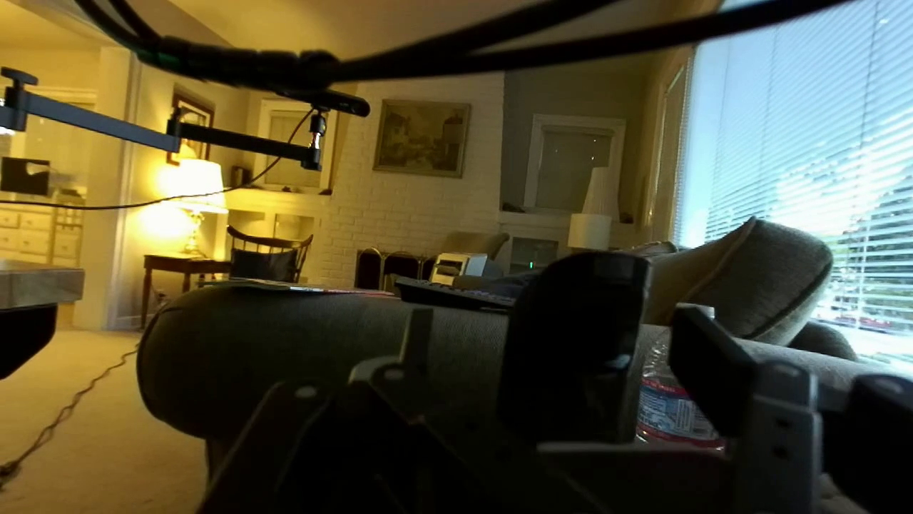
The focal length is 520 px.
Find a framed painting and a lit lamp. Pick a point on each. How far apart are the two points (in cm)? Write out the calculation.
Framed painting: pixel (422, 138), depth ≈ 401.6 cm
Lit lamp: pixel (200, 186), depth ≈ 427.6 cm
Gap in the image plane ≈ 186.1 cm
Depth gap = 427.6 − 401.6 = 26.0 cm
Straight-line distance = √(gap in the image plane² + depth gap²) = √(186.1² + 26.0²) = 187.9 cm
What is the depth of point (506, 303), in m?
0.64
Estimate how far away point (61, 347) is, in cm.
298.4
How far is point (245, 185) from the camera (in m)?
4.41
